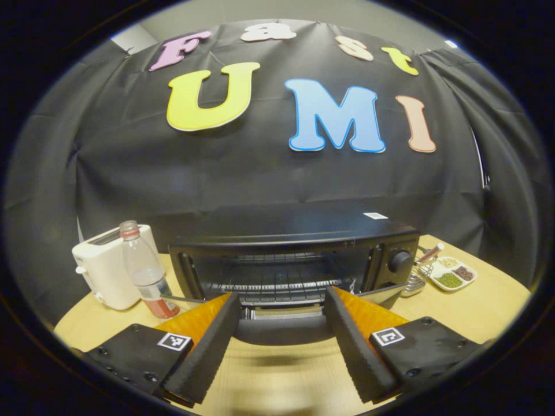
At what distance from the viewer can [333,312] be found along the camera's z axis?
10.8cm

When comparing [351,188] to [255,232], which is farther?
[351,188]

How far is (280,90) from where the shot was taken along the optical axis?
0.51m

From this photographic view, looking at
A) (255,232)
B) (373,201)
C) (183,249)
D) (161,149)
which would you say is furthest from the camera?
(373,201)

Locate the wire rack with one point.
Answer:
[276, 279]

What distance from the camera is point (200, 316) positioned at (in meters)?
0.09

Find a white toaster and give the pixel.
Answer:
(105,275)

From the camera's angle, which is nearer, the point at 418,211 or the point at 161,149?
the point at 161,149

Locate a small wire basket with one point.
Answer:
(414, 279)

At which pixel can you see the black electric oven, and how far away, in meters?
(298, 230), 0.250 meters

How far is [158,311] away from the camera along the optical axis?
0.22 m

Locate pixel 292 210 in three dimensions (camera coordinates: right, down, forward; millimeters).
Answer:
(31, 5, 387)

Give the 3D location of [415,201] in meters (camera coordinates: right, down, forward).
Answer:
(0.577, -0.033, 0.613)

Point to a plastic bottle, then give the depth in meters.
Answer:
(145, 272), 0.213 meters

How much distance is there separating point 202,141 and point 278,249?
481 mm

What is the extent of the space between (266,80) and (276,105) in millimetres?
129

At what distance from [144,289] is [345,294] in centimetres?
28.7

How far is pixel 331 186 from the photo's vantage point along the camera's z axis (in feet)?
1.90

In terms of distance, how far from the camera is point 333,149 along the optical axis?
56.2 centimetres

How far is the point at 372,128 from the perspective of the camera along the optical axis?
0.56 meters

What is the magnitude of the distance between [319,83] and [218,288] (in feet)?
2.53

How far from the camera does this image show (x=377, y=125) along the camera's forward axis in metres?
0.56
